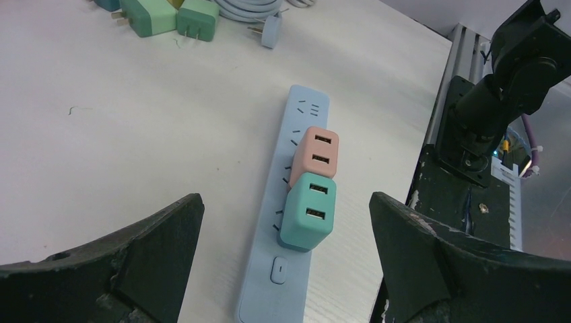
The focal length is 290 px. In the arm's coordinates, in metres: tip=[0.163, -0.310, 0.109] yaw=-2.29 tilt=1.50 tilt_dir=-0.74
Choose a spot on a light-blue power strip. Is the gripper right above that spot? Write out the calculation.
Light-blue power strip: pixel (272, 302)
Spot straight below the gripper: (262, 245)
Error right in the image: about 0.008 m
Error up in the image: about -0.037 m
Image right, in the arm's axes = (cos(yaw), sin(yaw)) = (cos(-2.29), sin(-2.29)) = (-0.659, -0.752)
Image up, in the arm's axes = (-sin(yaw), cos(yaw)) = (0.752, -0.659)
Move = error right * image right + error up * image up = 0.008 * (-0.659, -0.752) + (-0.037) * (0.752, -0.659) = (-0.033, 0.018) m
Goal = tip + move = (0.163, -0.310) + (-0.033, 0.018) = (0.130, -0.292) m
Distance to move = sqrt((-0.033)^2 + 0.018^2) = 0.038 m
Lined up (within 0.02 m)? 0.038 >= 0.02, so no
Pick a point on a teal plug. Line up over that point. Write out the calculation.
Teal plug: pixel (310, 201)
Spot straight below the gripper: (262, 245)
Error right in the image: about 0.021 m
Error up in the image: about 0.014 m
Image right, in the arm's axes = (cos(yaw), sin(yaw)) = (cos(-2.29), sin(-2.29)) = (-0.659, -0.752)
Image up, in the arm's axes = (-sin(yaw), cos(yaw)) = (0.752, -0.659)
Move = error right * image right + error up * image up = 0.021 * (-0.659, -0.752) + 0.014 * (0.752, -0.659) = (-0.003, -0.025) m
Goal = tip + move = (0.163, -0.310) + (-0.003, -0.025) = (0.160, -0.335) m
Distance to move = sqrt((-0.003)^2 + (-0.025)^2) = 0.025 m
Lined up before moving (within 0.02 m)? 0.025 >= 0.02, so no
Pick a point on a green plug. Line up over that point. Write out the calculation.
Green plug: pixel (196, 17)
Spot straight below the gripper: (262, 245)
Error right in the image: about -0.089 m
Error up in the image: about 0.250 m
Image right, in the arm's axes = (cos(yaw), sin(yaw)) = (cos(-2.29), sin(-2.29)) = (-0.659, -0.752)
Image up, in the arm's axes = (-sin(yaw), cos(yaw)) = (0.752, -0.659)
Move = error right * image right + error up * image up = -0.089 * (-0.659, -0.752) + 0.250 * (0.752, -0.659) = (0.247, -0.098) m
Goal = tip + move = (0.163, -0.310) + (0.247, -0.098) = (0.410, -0.408) m
Distance to move = sqrt(0.247^2 + (-0.098)^2) = 0.266 m
Lined up before moving (within 0.02 m)? 0.266 >= 0.02, so no
